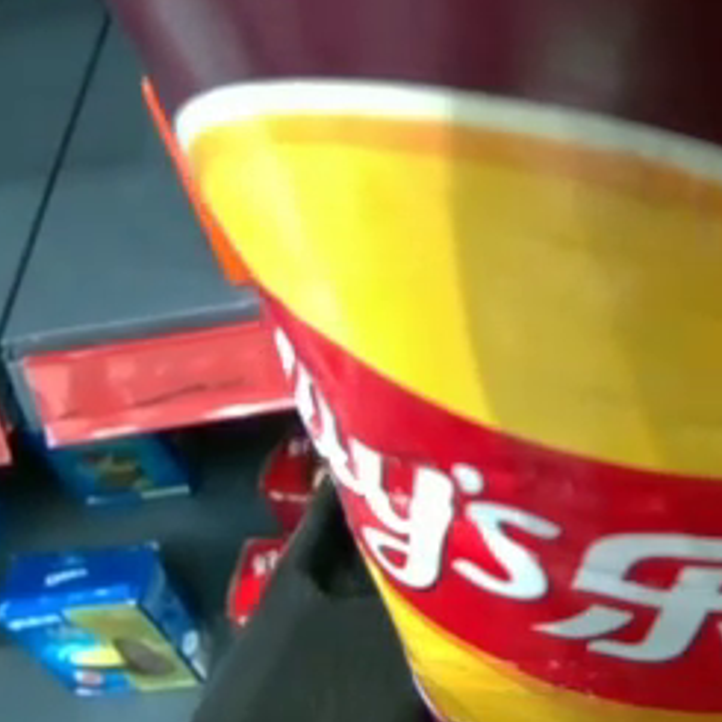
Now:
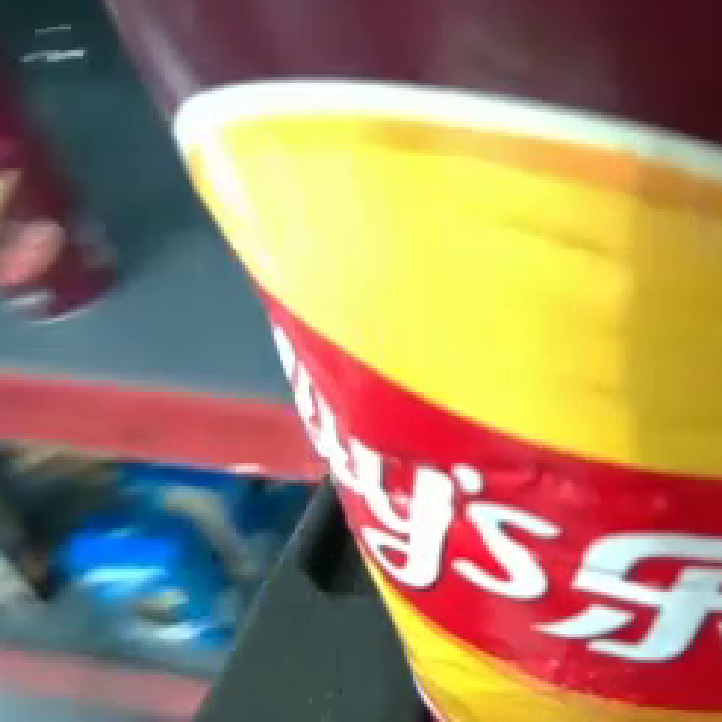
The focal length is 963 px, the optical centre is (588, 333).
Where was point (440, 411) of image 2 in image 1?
on the gripper
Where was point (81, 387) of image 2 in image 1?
out of view
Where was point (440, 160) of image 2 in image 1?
moved
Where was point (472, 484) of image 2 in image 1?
on the gripper
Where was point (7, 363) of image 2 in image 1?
out of view
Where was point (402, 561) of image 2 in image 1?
on the gripper
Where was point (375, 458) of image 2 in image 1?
on the gripper
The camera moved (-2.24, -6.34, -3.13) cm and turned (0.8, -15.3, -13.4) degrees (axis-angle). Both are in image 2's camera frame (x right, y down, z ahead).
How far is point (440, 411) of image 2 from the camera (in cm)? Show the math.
Match in image 1: it moves with the camera, so can't triangulate
Depth ≈ 5.2 cm
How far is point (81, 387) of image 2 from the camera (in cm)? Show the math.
Match in image 1: out of view, so can't triangulate
Depth ≈ 52.5 cm
